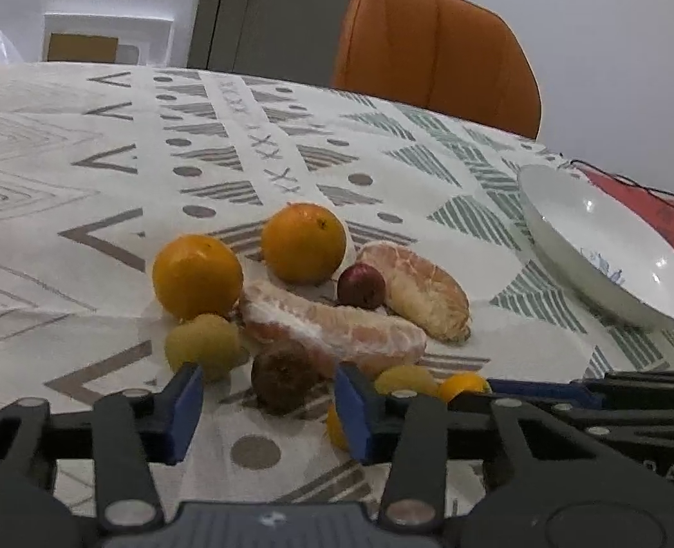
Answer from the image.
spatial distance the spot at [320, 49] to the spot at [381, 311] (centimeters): 160.3
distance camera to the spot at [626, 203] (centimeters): 60.5
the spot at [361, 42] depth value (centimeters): 66.1
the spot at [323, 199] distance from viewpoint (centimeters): 29.9
